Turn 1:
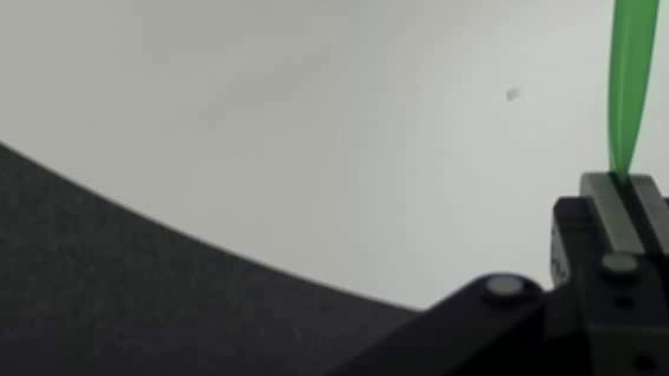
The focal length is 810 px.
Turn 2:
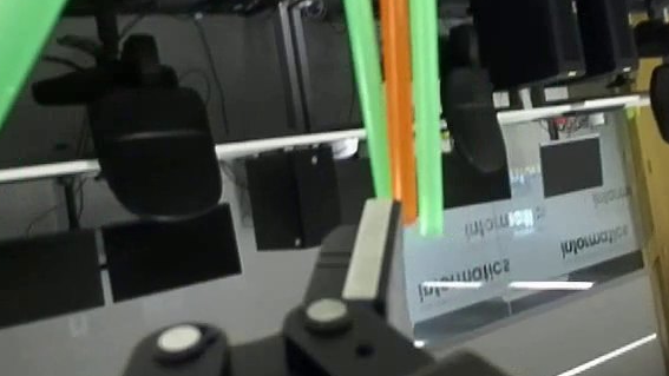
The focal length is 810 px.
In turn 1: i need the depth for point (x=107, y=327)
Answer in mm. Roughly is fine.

2602

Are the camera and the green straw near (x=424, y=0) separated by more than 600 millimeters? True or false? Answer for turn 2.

false

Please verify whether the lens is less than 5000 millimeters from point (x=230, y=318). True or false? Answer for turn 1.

true

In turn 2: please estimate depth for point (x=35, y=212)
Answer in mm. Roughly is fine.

3424

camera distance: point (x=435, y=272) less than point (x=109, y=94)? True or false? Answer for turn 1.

false

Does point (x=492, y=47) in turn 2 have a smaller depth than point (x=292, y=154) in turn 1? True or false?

false

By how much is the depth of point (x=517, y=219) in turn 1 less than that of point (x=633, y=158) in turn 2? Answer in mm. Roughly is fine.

5056

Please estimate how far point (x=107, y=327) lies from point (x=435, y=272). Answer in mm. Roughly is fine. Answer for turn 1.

2233

